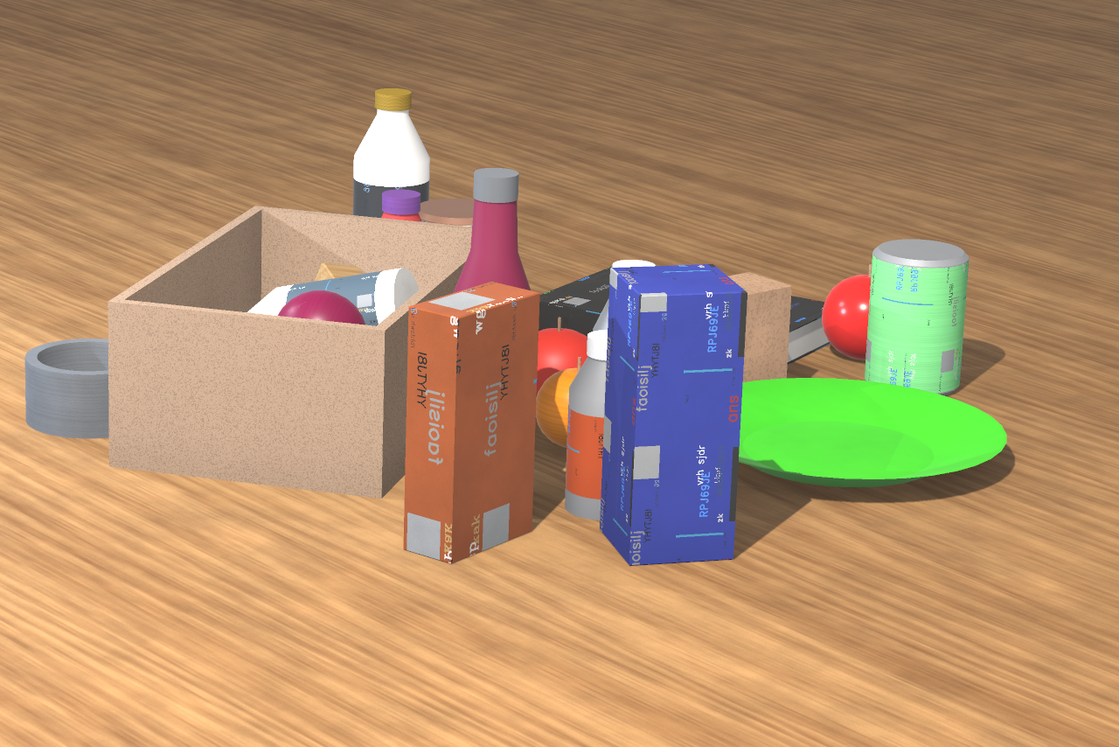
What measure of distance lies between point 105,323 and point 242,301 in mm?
184

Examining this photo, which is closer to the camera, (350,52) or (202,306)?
(202,306)

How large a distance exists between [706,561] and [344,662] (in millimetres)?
298

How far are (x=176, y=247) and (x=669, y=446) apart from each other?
0.88 m

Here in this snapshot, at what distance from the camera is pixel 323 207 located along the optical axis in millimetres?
2954

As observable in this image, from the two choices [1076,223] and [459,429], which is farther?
[1076,223]

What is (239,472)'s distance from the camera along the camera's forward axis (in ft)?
7.16

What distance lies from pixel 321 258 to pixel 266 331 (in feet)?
0.98

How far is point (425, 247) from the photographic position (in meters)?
2.42

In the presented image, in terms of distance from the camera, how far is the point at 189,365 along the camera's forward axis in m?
2.17

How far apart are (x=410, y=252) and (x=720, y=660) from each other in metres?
0.62

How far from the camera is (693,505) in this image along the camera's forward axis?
204.7 cm

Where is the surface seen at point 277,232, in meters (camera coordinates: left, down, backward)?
(0.219, -0.110, -2.442)

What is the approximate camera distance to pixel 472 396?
202.1 centimetres

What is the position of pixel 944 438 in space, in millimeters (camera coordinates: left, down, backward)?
(-282, 48, -2306)

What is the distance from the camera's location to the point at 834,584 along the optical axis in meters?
2.03

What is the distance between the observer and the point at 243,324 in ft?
7.05

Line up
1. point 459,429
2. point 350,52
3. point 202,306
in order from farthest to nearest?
point 350,52, point 202,306, point 459,429

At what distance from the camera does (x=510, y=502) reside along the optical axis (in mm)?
2078

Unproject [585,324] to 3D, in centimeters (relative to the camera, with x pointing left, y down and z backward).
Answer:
(-2.1, -3.9, -253.9)

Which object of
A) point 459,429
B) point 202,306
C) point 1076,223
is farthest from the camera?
point 1076,223

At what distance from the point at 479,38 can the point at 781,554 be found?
1.82 m

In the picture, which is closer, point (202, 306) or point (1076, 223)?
point (202, 306)
